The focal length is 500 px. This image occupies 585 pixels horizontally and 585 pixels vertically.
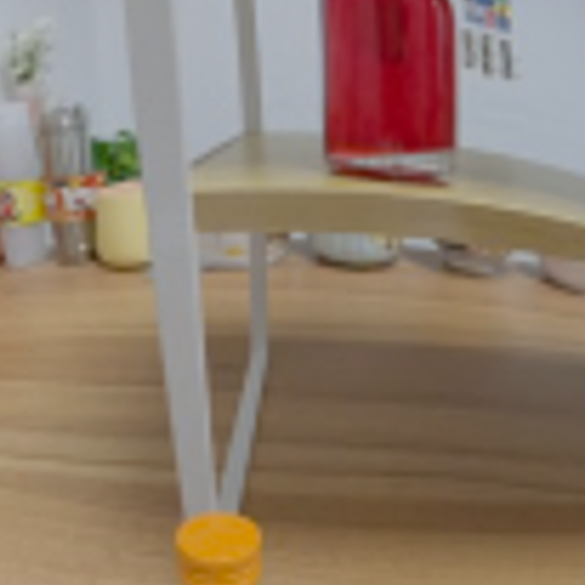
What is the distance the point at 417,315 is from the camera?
0.439 m

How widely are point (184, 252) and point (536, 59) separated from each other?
213.4 cm

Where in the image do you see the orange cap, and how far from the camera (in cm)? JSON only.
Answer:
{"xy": [218, 559], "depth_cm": 7.8}

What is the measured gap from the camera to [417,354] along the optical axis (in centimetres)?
37.0

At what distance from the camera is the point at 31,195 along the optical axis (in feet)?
1.772

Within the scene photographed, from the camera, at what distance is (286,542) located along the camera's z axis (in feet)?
0.667

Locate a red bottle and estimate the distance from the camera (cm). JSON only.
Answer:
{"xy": [389, 48], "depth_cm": 11.5}

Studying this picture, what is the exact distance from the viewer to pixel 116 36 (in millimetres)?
1721

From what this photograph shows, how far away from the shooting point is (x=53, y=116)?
504 mm

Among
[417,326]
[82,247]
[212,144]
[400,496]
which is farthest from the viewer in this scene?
[212,144]

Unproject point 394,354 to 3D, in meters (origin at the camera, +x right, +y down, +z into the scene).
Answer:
(0.078, 0.044, 0.370)

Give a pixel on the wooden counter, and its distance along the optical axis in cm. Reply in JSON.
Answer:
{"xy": [2, 491], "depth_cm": 21.9}

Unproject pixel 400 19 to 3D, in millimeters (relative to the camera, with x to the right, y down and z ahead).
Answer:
(30, -73, 112)

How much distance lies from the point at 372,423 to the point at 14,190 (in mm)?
497

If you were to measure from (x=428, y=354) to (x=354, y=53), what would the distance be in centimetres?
29.0

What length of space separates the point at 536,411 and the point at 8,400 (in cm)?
36.9

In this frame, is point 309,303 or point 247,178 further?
point 309,303

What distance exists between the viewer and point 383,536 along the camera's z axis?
0.684 feet

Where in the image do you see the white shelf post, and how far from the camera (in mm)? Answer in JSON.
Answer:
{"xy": [167, 150], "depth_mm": 110}

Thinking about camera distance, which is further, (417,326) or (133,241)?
(133,241)

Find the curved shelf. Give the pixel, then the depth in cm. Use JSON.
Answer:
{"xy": [514, 207], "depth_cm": 11.6}

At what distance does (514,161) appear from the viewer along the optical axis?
0.271m
